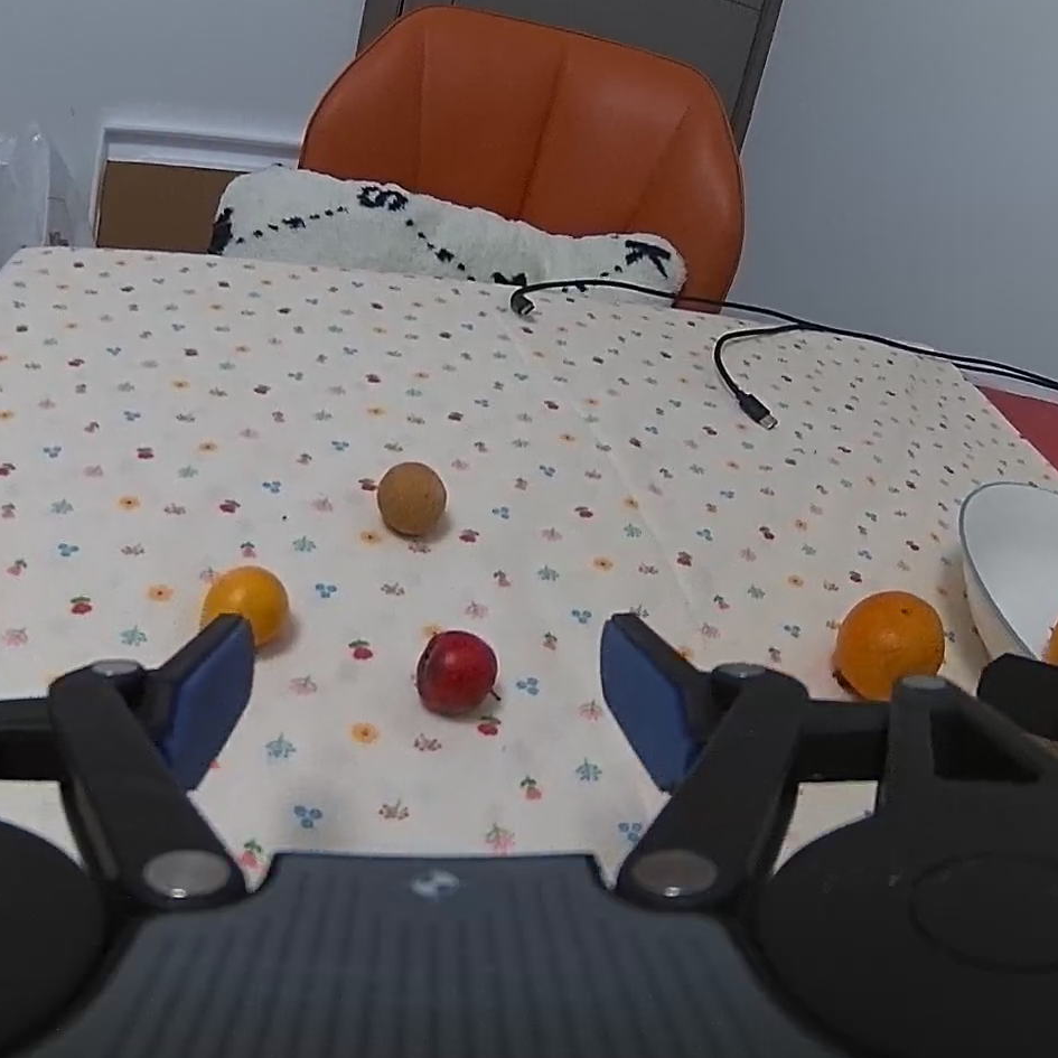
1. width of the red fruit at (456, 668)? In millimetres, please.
It's about 24mm across.
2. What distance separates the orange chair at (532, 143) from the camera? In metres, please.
Somewhere near 0.894m.
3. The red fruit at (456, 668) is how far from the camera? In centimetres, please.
It's about 22.8cm away.
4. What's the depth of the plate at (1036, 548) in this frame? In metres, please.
The camera is 0.349m from the plate at (1036, 548).
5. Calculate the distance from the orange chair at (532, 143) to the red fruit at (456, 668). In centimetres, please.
77.9cm
